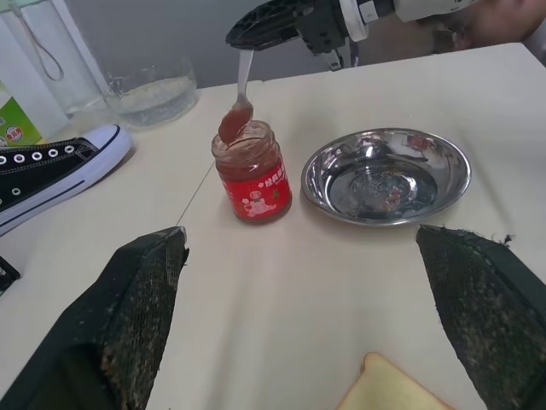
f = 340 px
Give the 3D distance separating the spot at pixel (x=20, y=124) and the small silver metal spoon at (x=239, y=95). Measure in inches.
Approximately 15.8 inches
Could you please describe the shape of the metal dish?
The metal dish is round and shallow with a wide rim.
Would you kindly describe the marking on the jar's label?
White writing and a cartoon figure
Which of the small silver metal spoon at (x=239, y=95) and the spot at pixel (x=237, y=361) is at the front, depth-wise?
The spot at pixel (x=237, y=361)
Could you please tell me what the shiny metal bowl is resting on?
The white table
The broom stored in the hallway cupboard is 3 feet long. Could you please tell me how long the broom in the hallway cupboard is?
3 feet
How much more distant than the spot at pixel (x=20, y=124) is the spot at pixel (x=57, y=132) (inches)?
Approximately 6.1 inches
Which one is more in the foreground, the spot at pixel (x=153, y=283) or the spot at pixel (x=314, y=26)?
The spot at pixel (x=153, y=283)
